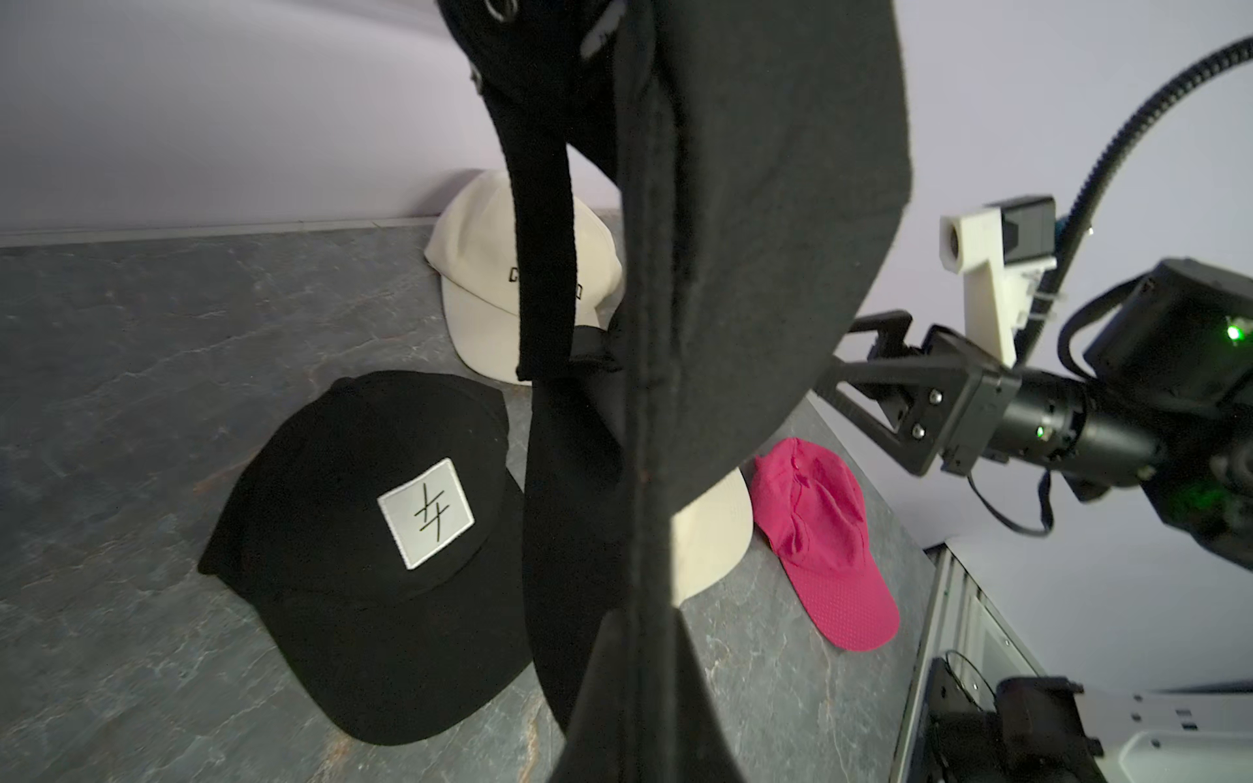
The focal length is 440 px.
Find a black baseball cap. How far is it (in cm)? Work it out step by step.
Position in the image: (389, 610)
Endpoints: (292, 415), (518, 673)
Apparent span = √((518 − 292)² + (673 − 415)²) = 343 px
Real span ≈ 21.2 cm
Depth = focal length × real span / apparent span = 440 × 21.2 / 343 = 27.2 cm
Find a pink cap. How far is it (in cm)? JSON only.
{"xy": [806, 493], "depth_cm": 54.2}
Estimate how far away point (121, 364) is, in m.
0.282
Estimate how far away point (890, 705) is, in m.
0.484
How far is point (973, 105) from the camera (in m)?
0.534
